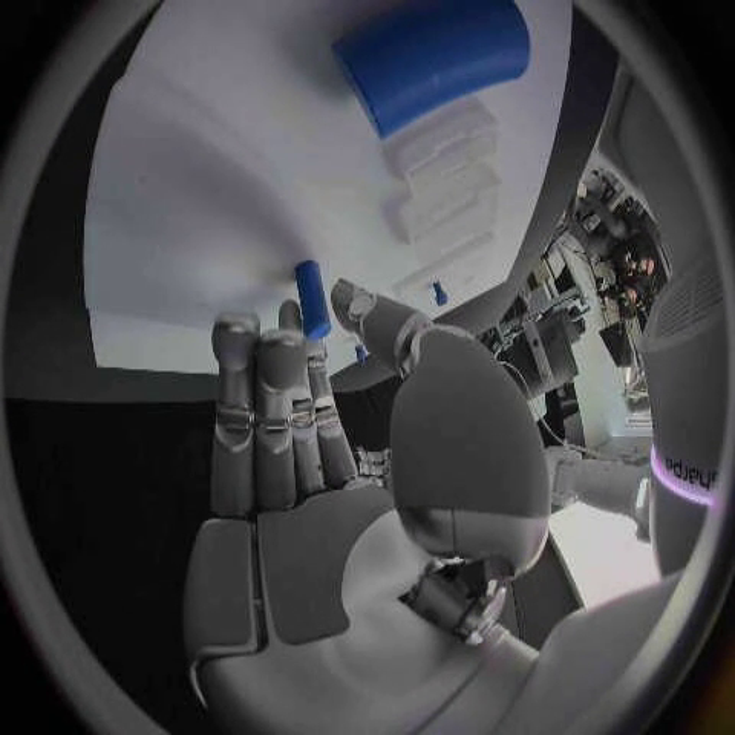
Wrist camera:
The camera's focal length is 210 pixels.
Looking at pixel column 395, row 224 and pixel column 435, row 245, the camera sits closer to pixel column 395, row 224.
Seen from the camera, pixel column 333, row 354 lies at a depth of 12.7 inches.
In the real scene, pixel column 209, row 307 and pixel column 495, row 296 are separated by 17.1 inches, point to point.
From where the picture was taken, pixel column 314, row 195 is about 3.7 inches away.
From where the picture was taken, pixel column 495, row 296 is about 13.4 inches away.
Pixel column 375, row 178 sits 3.7 inches from the camera.
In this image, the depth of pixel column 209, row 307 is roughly 4.9 inches.
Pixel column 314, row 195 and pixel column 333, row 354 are 9.3 inches apart.
